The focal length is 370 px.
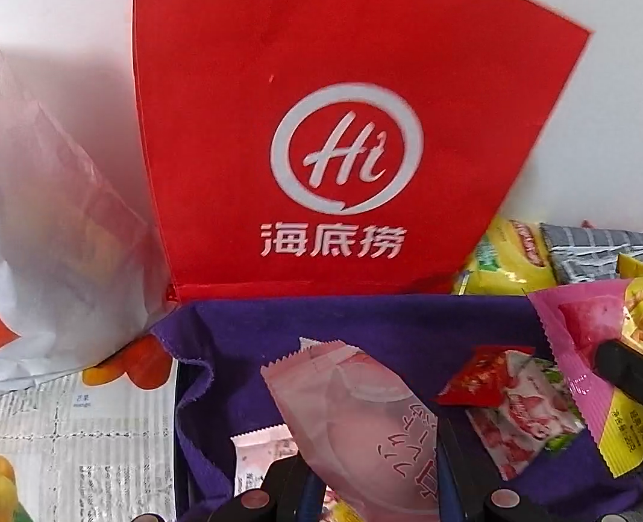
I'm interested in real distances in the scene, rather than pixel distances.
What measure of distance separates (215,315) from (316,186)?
0.12 metres

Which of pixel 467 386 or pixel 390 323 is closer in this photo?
pixel 467 386

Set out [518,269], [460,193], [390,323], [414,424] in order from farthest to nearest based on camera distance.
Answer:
[518,269]
[390,323]
[460,193]
[414,424]

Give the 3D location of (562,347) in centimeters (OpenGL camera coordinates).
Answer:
(11.5, -3.7, -14.6)

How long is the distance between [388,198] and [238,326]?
5.49 inches

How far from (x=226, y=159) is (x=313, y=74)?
6.4cm

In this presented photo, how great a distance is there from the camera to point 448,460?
7.8cm

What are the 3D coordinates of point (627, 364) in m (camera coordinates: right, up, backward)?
(0.126, -0.037, -0.110)

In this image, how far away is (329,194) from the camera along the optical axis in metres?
0.22

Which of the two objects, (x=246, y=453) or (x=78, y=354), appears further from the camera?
(x=78, y=354)

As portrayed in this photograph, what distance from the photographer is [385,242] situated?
0.819ft

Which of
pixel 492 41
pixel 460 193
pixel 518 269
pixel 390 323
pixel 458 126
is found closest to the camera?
pixel 492 41

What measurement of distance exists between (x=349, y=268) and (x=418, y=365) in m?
0.10

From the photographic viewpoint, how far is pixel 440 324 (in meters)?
0.29

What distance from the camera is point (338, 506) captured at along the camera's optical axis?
0.16 metres

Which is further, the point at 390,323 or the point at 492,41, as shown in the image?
the point at 390,323

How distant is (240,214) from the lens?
223 millimetres

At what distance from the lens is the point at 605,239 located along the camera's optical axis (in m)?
0.36

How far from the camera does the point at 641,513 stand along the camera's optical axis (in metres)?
0.17

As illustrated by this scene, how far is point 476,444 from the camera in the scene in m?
0.23

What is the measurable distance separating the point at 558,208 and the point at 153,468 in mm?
505

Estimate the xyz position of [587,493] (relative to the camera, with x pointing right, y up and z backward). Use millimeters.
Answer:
(208, -176, -192)

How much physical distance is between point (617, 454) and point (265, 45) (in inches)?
9.62
